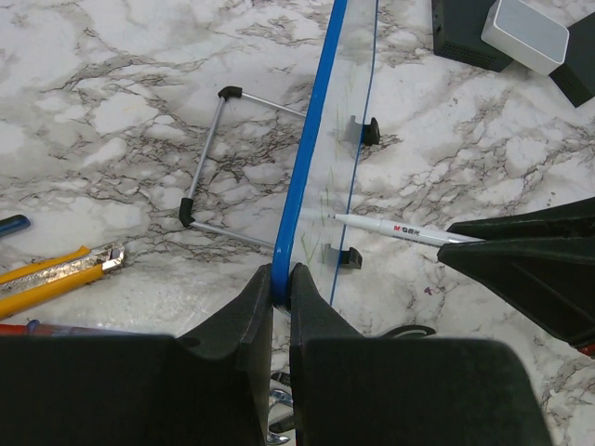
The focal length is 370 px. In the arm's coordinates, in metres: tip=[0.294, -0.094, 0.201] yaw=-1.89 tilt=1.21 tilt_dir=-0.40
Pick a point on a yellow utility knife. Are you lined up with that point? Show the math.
Yellow utility knife: at (30, 285)
Going straight down, the gripper lands at: (284, 273)
Error right in the picture ≈ -0.168 m
Error up in the picture ≈ 0.017 m, after correcting for the viewing angle (in raw pixels, the point is below the landing spot)
Picture right, in the arm's axes = (cos(yaw), sin(yaw)) = (cos(-1.89), sin(-1.89)) = (-0.314, -0.949)
Picture up, in the arm's axes = (-sin(yaw), cos(yaw)) = (0.949, -0.314)
Move = error right × picture right + error up × picture up = -0.168 × (-0.314, -0.949) + 0.017 × (0.949, -0.314) = (0.069, 0.154) m
Goal = tip + move = (0.294, -0.094) + (0.069, 0.154) = (0.363, 0.060) m
Length of the move = √(0.069² + 0.154²) = 0.169 m
Lined up (within 0.02 m)? 0.169 ≥ 0.02, so no
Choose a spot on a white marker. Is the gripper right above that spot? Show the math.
White marker: at (405, 231)
Going straight down, the gripper lands at: (284, 273)
Error right in the picture ≈ 0.079 m
Error up in the picture ≈ 0.038 m
Picture right, in the arm's axes = (cos(yaw), sin(yaw)) = (cos(-1.89), sin(-1.89)) = (-0.314, -0.949)
Picture up, in the arm's axes = (-sin(yaw), cos(yaw)) = (0.949, -0.314)
Move = error right × picture right + error up × picture up = 0.079 × (-0.314, -0.949) + 0.038 × (0.949, -0.314) = (0.011, -0.087) m
Goal = tip + move = (0.294, -0.094) + (0.011, -0.087) = (0.305, -0.181) m
Length of the move = √(0.011² + (-0.087)²) = 0.088 m
Lined up (within 0.02 m)? 0.088 ≥ 0.02, so no
